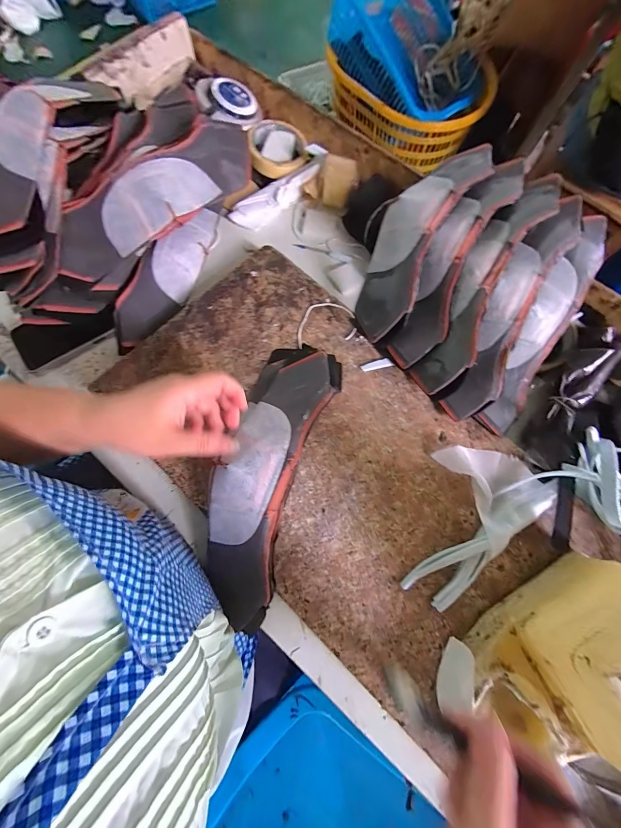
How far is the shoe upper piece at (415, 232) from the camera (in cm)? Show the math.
Endpoints: (485, 145), (368, 341)
Actual size ≈ 28.2 cm
Size in pixels = √((485 - 368)² + (341 - 145)²) = 228 px
Focal length ≈ 310 px
Depth = focal length × actual size / size in pixels = 310 × 28.2 / 228 = 38.3 cm
